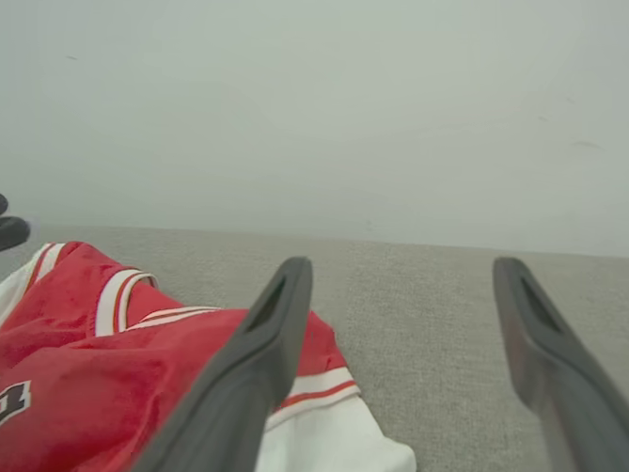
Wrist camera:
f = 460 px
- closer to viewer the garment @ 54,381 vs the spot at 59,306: The garment @ 54,381
